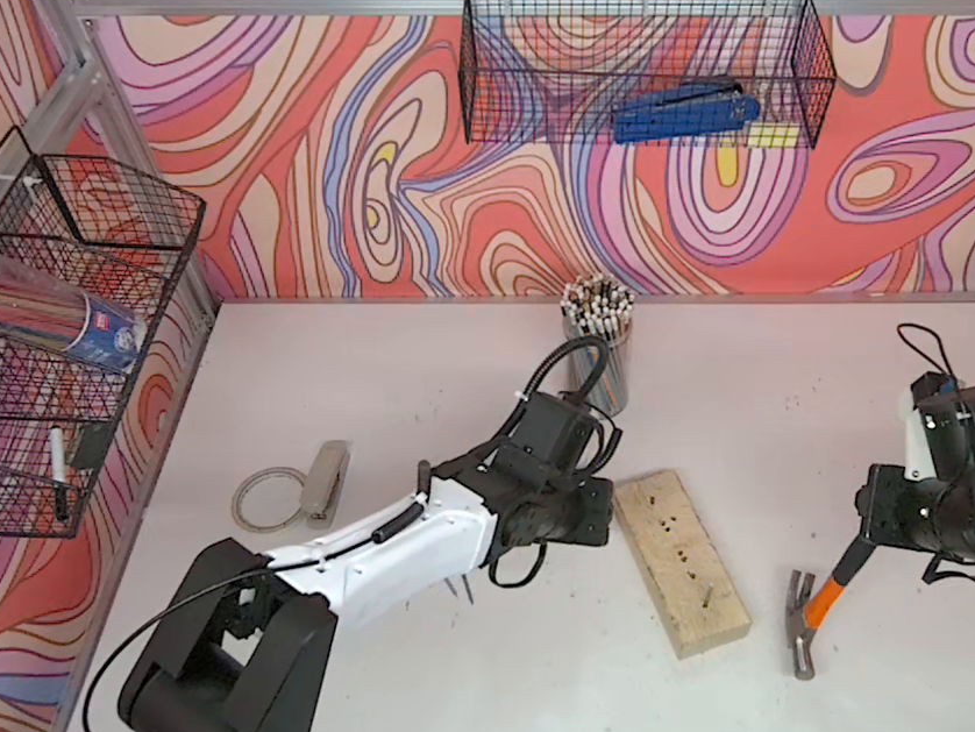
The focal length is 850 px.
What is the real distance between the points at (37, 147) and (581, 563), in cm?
70.3
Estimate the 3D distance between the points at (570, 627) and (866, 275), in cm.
67.8
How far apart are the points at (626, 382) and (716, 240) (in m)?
0.252
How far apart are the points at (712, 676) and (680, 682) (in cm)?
3.5
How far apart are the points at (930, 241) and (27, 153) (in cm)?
109.8
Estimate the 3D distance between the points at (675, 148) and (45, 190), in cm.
70.8
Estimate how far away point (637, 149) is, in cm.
109.5
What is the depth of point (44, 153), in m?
0.836
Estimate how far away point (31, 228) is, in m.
0.822
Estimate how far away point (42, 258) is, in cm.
77.1
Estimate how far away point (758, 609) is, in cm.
92.3
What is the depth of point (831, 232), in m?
1.186
